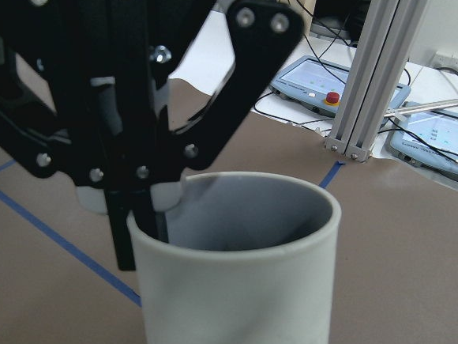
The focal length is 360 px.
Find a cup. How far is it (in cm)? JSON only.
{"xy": [235, 291], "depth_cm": 13.0}
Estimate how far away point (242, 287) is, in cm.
12.8
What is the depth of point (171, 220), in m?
0.19
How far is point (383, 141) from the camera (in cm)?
78.2
